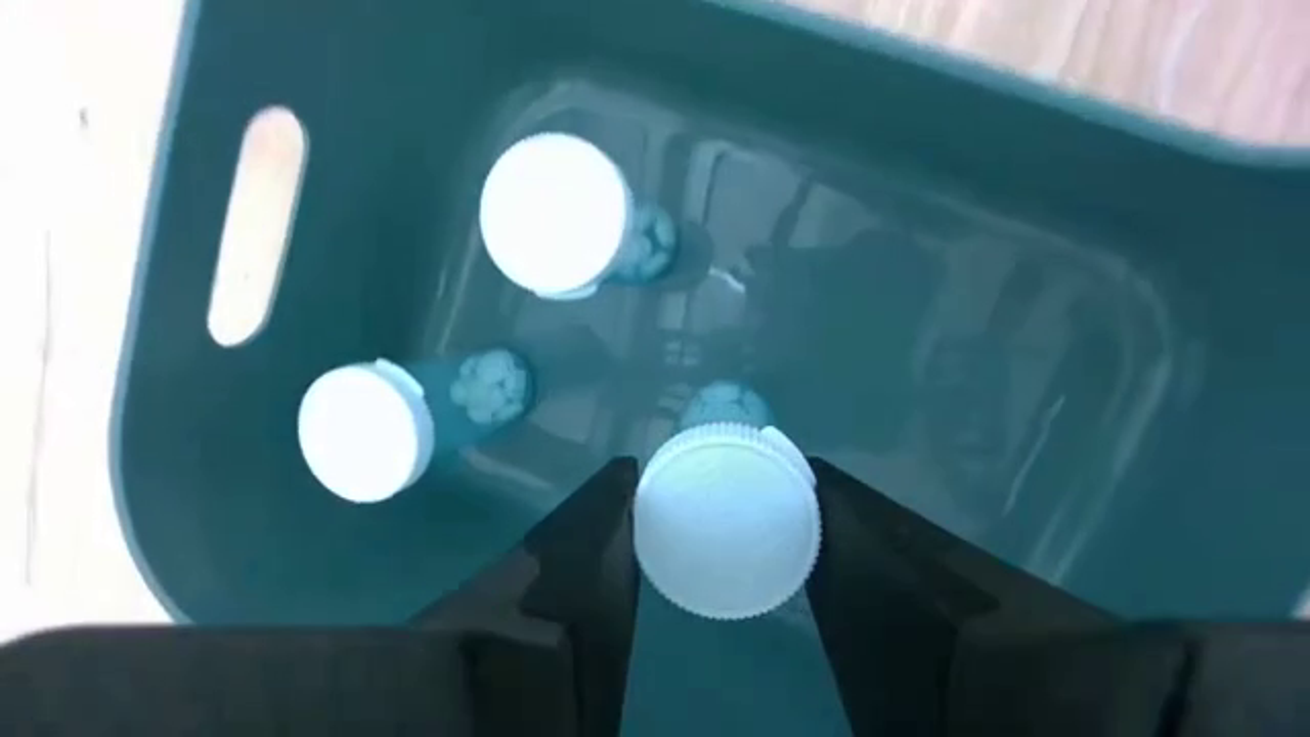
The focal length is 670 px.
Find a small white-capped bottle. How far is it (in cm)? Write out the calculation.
Location: (729, 521)
Endpoints: (654, 455), (812, 569)
Size in pixels = sqrt((812 - 654)**2 + (569 - 455)**2) = 195 px
Real size ~ 2.6 cm
Distance = focal length * real size / size in pixels = 670 * 2.6 / 195 = 8.9 cm
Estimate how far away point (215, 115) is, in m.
0.11
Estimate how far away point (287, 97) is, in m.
0.12
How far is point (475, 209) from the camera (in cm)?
17.9
